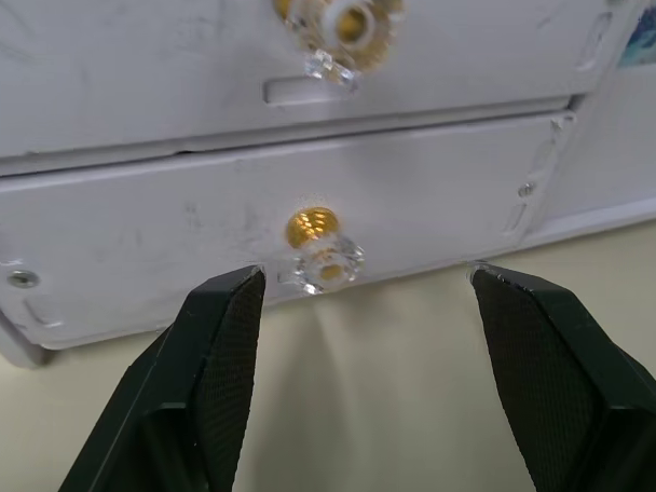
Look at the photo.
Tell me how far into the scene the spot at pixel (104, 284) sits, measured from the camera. The depth is 109 mm.
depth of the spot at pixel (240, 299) Roughly 77 mm from the viewpoint.
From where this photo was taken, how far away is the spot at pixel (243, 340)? 79 mm or so.
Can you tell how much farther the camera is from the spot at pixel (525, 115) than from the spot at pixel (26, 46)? Just about 41 mm.
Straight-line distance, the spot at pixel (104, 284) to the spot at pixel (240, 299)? Just about 52 mm.
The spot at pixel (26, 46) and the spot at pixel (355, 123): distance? About 64 mm.
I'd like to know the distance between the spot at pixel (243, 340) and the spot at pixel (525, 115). It comes to 92 mm.
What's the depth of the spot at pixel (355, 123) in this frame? 99 mm, roughly.
